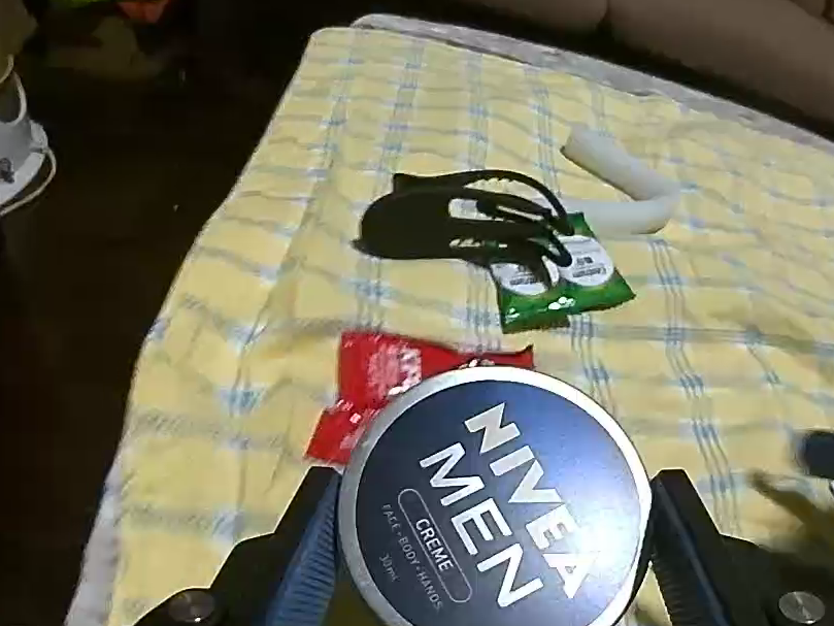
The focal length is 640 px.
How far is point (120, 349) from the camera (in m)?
0.65
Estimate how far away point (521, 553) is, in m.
0.10
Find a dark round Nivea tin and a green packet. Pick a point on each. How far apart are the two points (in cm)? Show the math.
Dark round Nivea tin: pixel (490, 497), depth ≈ 10.4 cm
Green packet: pixel (588, 284), depth ≈ 28.8 cm
Difference across the image ≈ 6.4 cm
Depth difference = 28.8 - 10.4 = 18.4 cm
Total distance = sqrt(difference across the image^2 + depth difference^2) = sqrt(6.4^2 + 18.4^2) = 19.5 cm
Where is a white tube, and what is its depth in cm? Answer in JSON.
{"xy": [588, 149], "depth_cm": 38.4}
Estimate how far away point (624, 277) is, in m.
0.30
